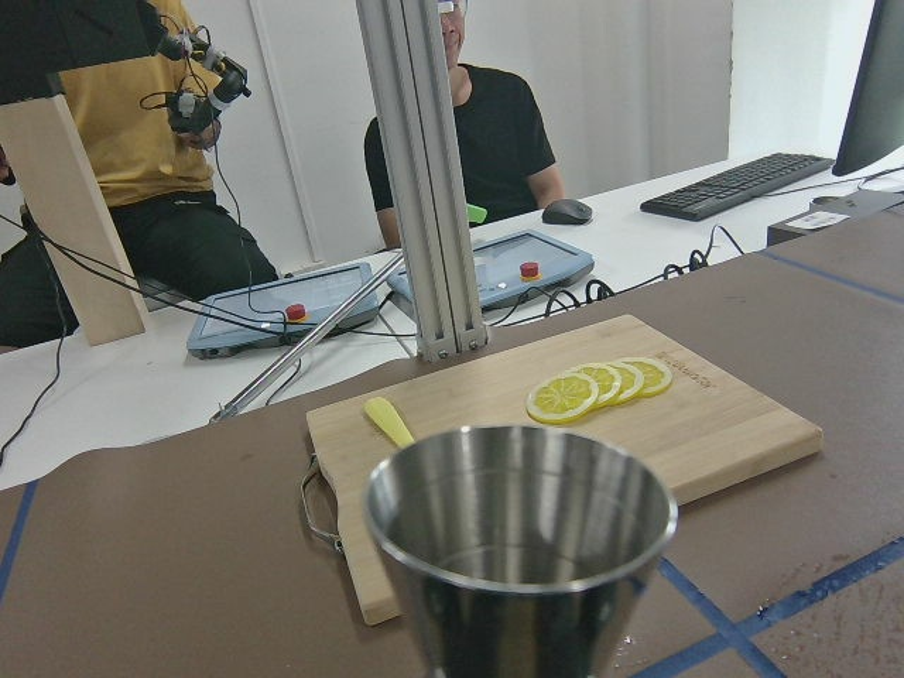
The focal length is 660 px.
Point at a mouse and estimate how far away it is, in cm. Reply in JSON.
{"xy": [567, 211], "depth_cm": 132.3}
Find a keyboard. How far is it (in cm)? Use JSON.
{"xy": [721, 191], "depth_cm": 130.2}
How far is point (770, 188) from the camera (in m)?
1.31
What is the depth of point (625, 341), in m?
0.60
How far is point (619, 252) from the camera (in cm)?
113.5
